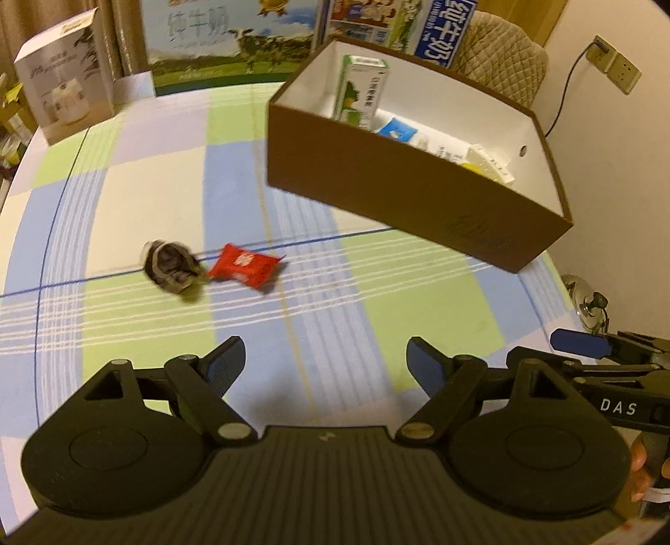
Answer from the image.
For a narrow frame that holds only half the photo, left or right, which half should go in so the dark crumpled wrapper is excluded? Right
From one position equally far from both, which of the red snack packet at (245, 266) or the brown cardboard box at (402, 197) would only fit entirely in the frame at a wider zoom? The brown cardboard box
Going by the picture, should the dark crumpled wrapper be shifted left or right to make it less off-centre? Right
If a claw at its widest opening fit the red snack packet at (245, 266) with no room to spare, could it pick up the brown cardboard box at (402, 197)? No
